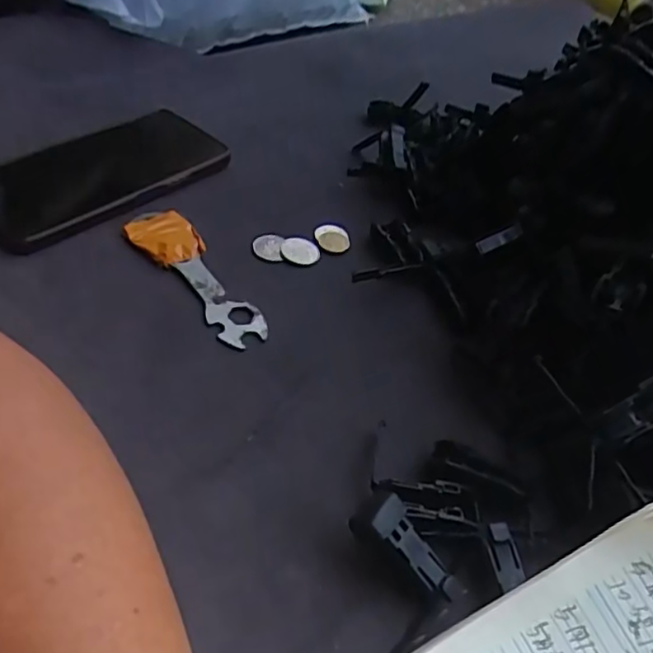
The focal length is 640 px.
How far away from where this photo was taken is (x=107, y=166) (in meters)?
0.487

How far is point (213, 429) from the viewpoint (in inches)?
11.98

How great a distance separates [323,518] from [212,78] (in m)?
0.451

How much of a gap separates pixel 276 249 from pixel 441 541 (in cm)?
21.0

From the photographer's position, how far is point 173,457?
29.2 cm

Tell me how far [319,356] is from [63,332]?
13.1cm

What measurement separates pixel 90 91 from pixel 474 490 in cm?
46.8

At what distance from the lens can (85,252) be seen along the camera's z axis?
0.375 meters

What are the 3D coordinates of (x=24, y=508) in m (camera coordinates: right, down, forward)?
(-0.092, 0.055, 0.195)

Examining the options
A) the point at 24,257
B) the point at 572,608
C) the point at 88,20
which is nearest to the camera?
the point at 572,608

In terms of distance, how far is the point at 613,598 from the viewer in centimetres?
23.8

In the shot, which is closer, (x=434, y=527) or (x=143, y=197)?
(x=434, y=527)

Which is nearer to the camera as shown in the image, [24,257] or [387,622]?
[387,622]

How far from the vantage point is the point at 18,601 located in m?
0.178

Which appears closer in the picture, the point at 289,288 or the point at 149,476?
the point at 149,476

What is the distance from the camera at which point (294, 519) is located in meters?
0.282

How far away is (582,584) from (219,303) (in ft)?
0.745

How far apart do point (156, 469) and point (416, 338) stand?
155 mm

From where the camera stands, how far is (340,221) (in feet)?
1.428

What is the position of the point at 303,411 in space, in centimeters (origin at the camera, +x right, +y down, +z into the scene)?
(-1.2, 4.2, 32.1)

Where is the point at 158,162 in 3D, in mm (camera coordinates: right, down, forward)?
(-129, -126, 492)

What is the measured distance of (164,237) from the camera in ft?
1.268

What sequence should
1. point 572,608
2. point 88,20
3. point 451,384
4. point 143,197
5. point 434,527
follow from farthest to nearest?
point 88,20, point 143,197, point 451,384, point 434,527, point 572,608
